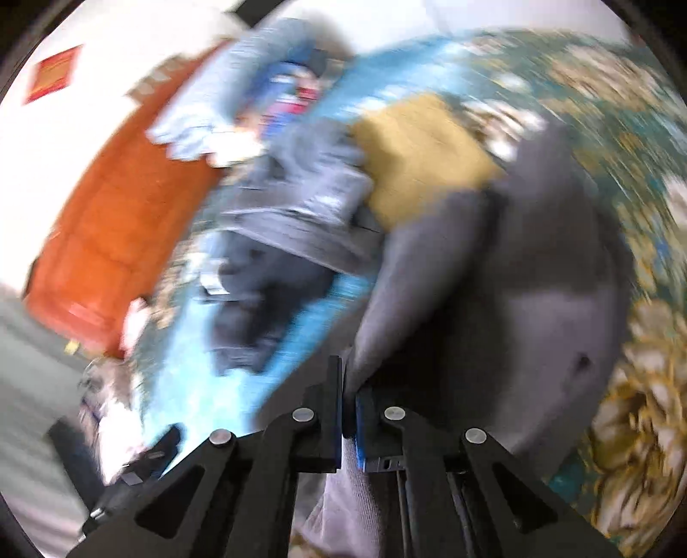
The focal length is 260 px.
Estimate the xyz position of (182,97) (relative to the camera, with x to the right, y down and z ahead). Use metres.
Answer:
(-0.576, -0.714, 0.611)

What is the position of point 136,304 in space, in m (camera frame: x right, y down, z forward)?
(-0.876, 0.035, 0.872)

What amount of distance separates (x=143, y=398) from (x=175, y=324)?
271 millimetres

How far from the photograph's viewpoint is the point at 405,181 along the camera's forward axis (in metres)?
0.284

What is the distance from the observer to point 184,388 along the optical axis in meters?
0.452

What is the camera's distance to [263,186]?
311 mm

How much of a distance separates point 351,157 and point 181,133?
87.9 cm

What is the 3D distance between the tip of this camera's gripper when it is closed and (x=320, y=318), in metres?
0.194

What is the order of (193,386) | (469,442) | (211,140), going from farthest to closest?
(211,140) → (193,386) → (469,442)

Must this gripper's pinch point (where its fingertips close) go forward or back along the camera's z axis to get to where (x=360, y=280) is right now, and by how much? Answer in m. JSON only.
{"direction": "forward", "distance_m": 0.181}

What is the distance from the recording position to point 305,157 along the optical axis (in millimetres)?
309

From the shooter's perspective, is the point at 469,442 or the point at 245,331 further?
the point at 245,331

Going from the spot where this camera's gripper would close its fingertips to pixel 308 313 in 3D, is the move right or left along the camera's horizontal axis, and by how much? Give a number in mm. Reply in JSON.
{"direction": "left", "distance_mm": 44}

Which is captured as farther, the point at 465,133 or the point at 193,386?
the point at 193,386

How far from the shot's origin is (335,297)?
0.321m

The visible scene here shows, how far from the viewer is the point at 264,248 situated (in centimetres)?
31.2

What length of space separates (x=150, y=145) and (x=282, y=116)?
0.606 metres

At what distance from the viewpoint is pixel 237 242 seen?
32.0 centimetres

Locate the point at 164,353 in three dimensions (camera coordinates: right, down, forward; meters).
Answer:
(-0.495, 0.159, 0.598)

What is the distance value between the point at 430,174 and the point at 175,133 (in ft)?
3.238

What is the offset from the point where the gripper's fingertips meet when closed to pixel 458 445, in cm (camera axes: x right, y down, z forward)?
(3.2, 0.7, -6.7)

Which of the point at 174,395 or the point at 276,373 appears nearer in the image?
the point at 276,373

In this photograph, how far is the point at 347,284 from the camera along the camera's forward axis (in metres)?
0.319

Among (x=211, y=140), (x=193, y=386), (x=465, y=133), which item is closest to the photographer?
(x=465, y=133)

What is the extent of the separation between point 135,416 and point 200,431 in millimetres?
518

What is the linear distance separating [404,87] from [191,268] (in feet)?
2.632

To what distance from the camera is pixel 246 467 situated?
6.0 cm
